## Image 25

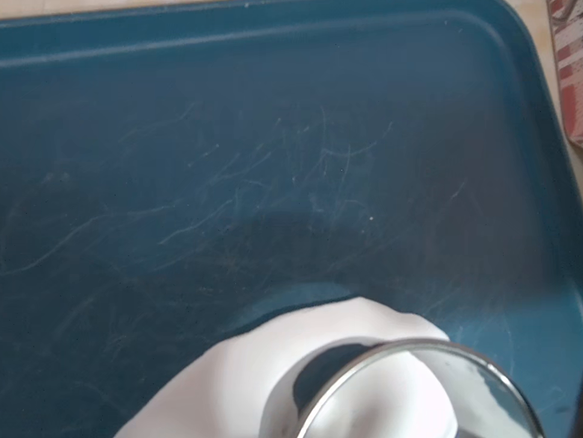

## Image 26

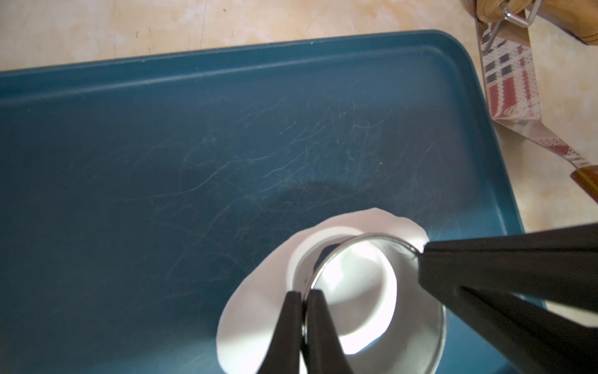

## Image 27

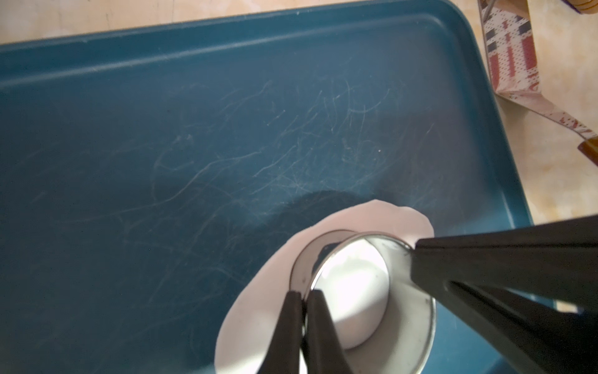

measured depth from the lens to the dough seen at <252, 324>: 10.7 cm.
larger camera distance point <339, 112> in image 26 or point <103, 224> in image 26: Point <339, 112> in image 26.
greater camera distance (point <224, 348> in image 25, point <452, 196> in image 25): Point <452, 196> in image 25.
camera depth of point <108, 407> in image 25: 12.7 cm.
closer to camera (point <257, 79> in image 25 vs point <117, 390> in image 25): Point <117, 390> in image 25.
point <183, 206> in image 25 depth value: 14.6 cm.
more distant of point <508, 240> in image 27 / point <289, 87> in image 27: Point <289, 87> in image 27.
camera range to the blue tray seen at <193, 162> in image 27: 10.5 cm.
